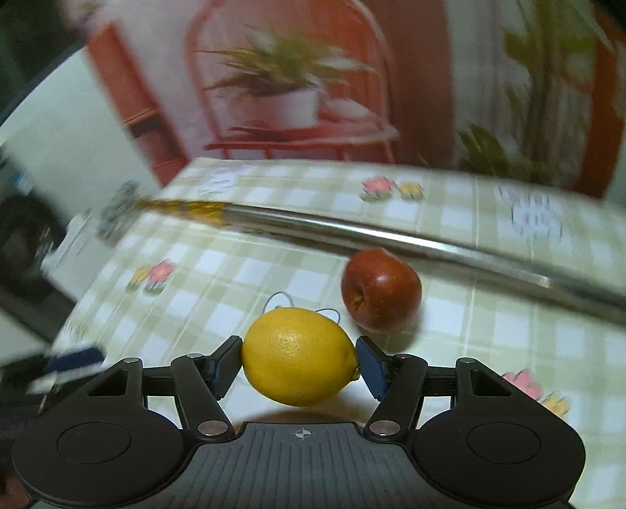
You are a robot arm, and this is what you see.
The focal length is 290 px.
**What's the depth to the spot at pixel <513, 343> (millimetres)? No need to be exact.**
192

**What depth would a depth sensor at the camera report for the yellow lemon located at <299, 355> (millimetres)? No need to be exact.**
121

**From this vantage point, how far off is the red apple located at <380, 291> (millimetres)? No need to be exact.**
200

